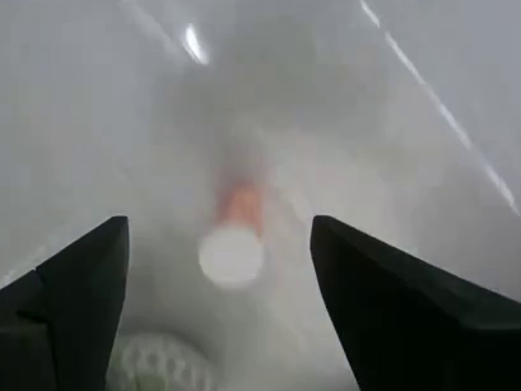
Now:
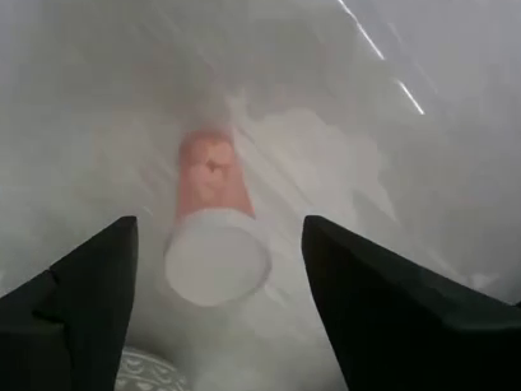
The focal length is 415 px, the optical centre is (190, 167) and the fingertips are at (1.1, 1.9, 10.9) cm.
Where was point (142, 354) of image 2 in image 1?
[180, 343]
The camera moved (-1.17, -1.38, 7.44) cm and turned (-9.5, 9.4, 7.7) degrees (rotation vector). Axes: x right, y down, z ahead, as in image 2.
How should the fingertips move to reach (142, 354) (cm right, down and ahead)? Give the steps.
In image 1: (180, 343)
Lens distortion: small
Without the rotation = (180, 343) rotated by (9.5, -9.4, -7.7) degrees = (132, 272)
Parallax in y = 272 - 354 = -82 px
Pixels from centre = 272 - 167 = 105 px
Depth = (focal length * move down - pixels from centre * move ahead) / parallax = (415 * (-1.38) - 105 * 7.44) / (-82) = (-572.7 - 781.2) / (-82) = -1353.9 / (-82) = 16.5 cm
Right of the camera = (x - centre x) * depth / focal length = (142 - 190) * 16.5 / 415 = -1.9 cm
Down from the camera = (y - centre y) * depth / focal length = (354 - 167) * 16.5 / 415 = 7.4 cm
From the fingertips = (right, down, depth) - fingertips = (-1.9, 7.4, 16.5) - (1.1, 1.9, 10.9) = (-3.0, 5.5, 5.6) cm
Would closing now pinch that exact spot? no
